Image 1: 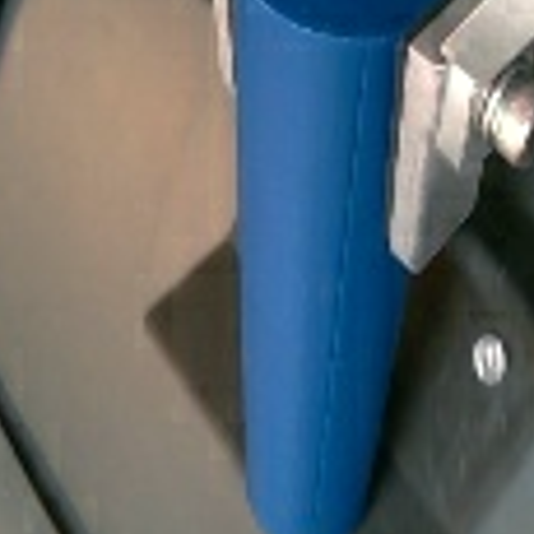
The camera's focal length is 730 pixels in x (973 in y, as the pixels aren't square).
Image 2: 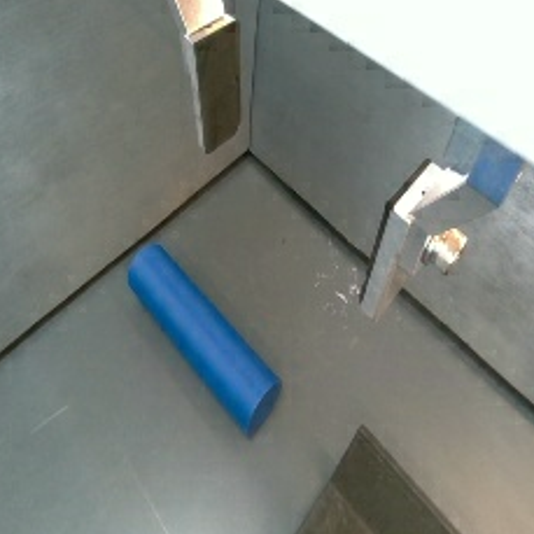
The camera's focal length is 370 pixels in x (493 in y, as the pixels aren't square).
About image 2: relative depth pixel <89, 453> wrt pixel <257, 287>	-74mm
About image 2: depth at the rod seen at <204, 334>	284mm
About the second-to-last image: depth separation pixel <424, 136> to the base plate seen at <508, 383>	109mm
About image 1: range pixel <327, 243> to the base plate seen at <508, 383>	103mm
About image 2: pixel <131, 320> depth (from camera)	334mm
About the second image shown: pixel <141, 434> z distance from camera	285mm
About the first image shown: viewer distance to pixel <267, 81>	129mm
